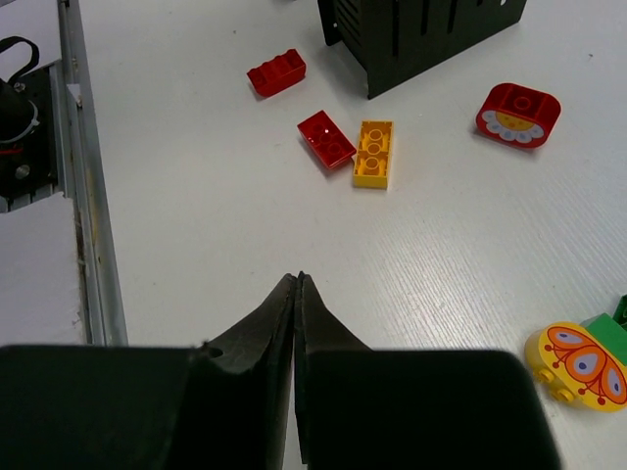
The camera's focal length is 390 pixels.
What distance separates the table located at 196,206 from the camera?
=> 16.0 inches.
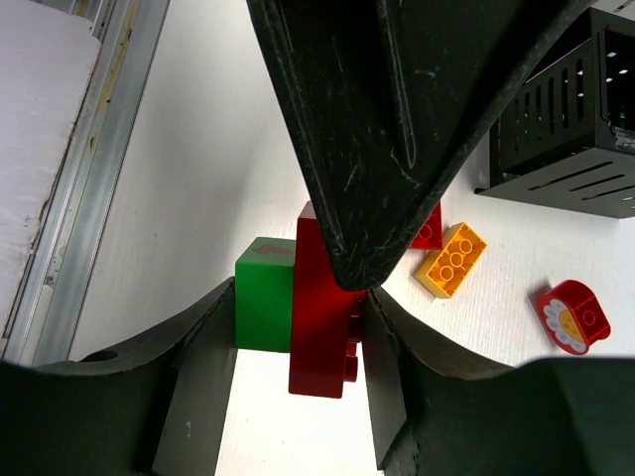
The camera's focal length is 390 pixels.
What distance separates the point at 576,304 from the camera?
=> 13.6 inches.
